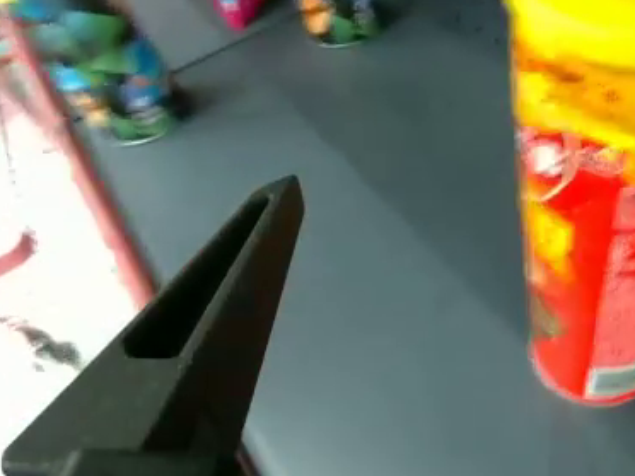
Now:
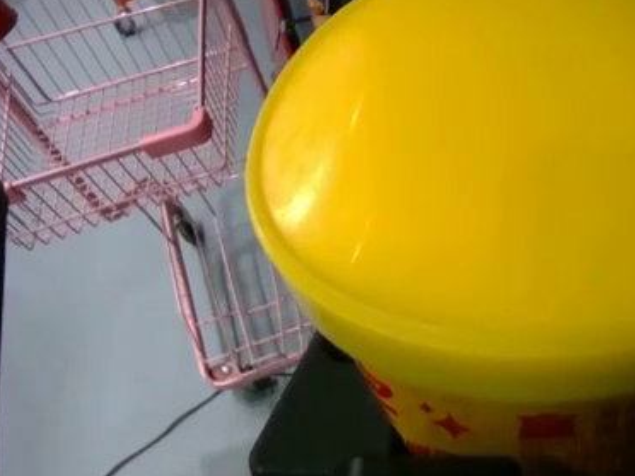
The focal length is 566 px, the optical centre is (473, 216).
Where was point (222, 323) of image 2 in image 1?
hidden
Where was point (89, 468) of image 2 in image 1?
out of view
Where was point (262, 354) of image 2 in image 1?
hidden
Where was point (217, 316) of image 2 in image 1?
hidden
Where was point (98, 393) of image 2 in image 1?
out of view
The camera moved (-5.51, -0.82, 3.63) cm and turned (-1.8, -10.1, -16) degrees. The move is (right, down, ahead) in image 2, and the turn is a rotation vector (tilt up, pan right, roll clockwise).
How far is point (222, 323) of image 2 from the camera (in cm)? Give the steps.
Same point in image 1: hidden, so can't triangulate
Depth by eye ≈ 137.6 cm
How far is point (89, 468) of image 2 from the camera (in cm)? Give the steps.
Same point in image 1: out of view, so can't triangulate
Depth by eye ≈ 127.0 cm
